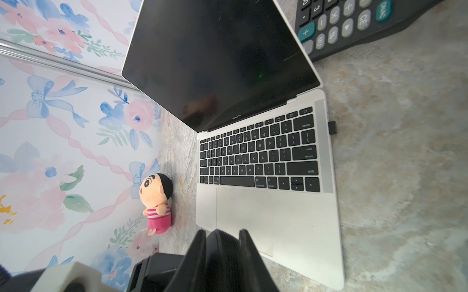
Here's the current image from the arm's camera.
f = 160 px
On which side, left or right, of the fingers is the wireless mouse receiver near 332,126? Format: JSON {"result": "right"}
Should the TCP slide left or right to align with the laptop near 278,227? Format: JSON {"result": "right"}
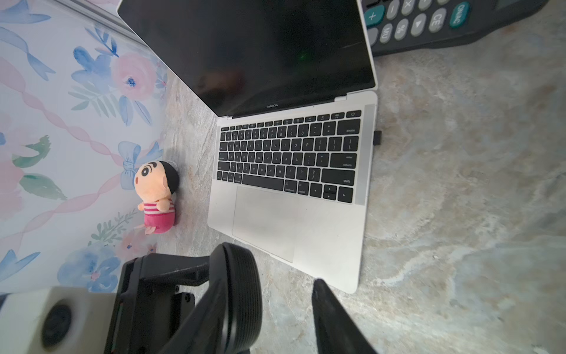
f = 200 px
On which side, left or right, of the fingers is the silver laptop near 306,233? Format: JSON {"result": "right"}
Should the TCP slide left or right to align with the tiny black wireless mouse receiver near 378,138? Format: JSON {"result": "right"}
